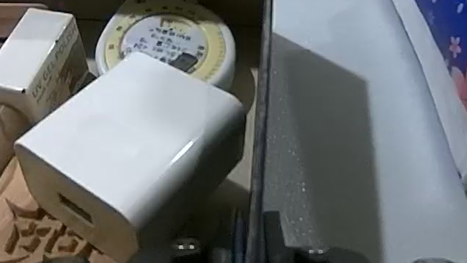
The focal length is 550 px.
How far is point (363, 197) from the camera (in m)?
0.180
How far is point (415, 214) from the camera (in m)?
0.176
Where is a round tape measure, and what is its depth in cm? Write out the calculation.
Pixel: (177, 31)
Edges: (103, 30), (234, 46)
Size in pixels = sqrt((234 - 103)^2 + (46 - 30)^2) = 132 px
Real size ≈ 5.0 cm
Depth = focal length * real size / size in pixels = 550 * 5.0 / 132 = 20.8 cm
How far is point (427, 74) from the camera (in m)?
0.199
